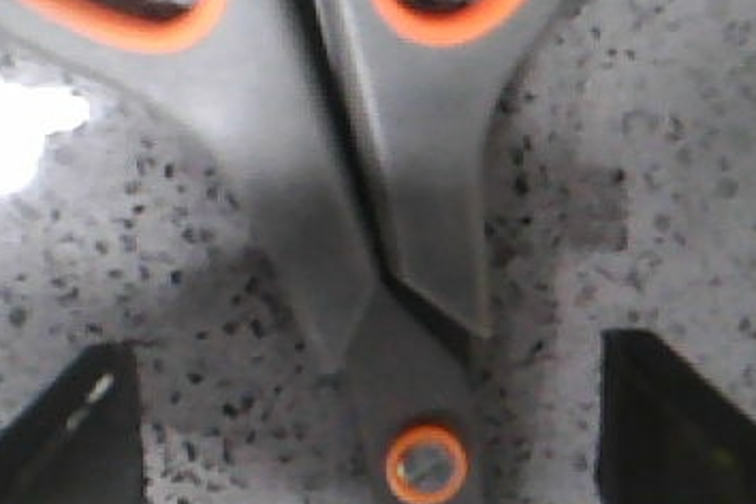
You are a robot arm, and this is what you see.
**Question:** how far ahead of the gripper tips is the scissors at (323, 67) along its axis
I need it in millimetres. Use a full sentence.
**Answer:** The remaining forward travel before the fingers are even with the scissors at (323, 67) is 25 millimetres.

